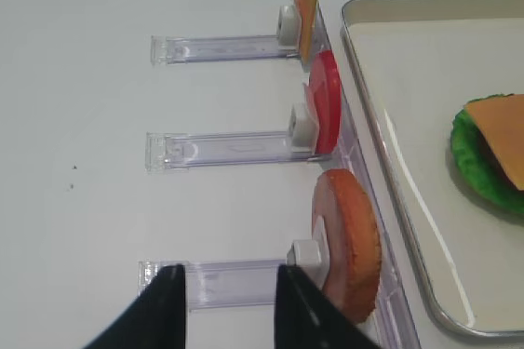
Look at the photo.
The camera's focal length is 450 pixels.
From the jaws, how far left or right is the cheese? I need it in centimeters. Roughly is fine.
22 centimeters to the right

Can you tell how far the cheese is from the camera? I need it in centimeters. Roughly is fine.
36 centimeters

